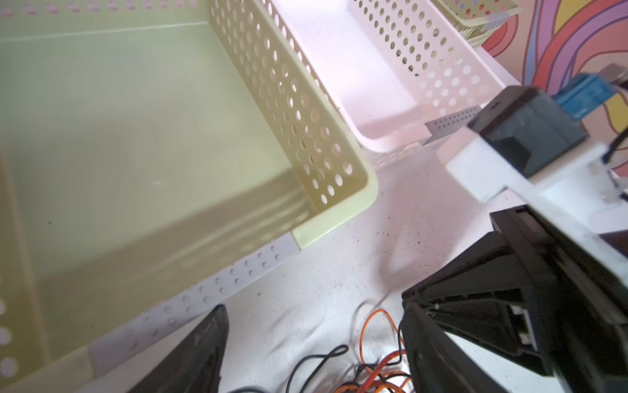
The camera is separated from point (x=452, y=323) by 15.0 centimetres.
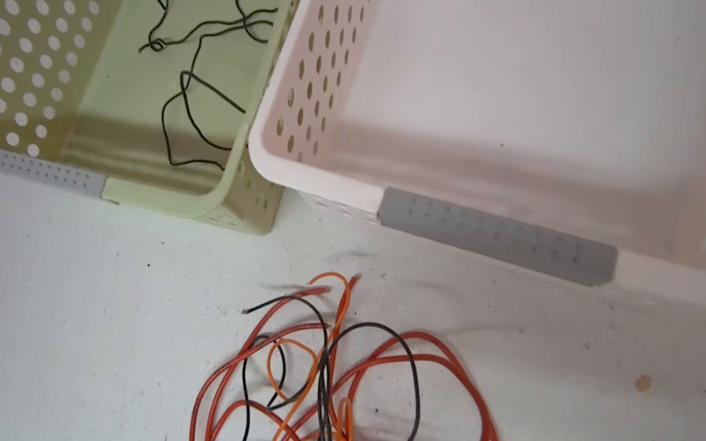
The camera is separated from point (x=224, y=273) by 24.0 centimetres.
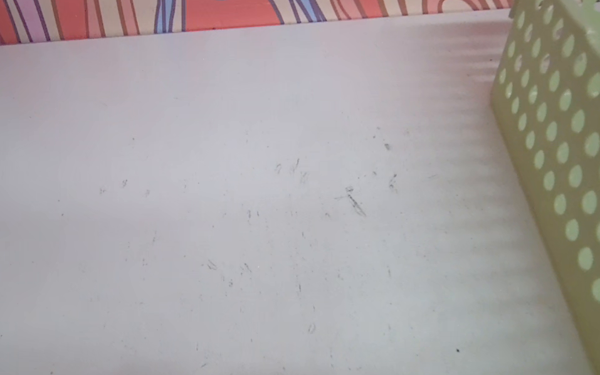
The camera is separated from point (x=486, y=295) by 20.2 centimetres.
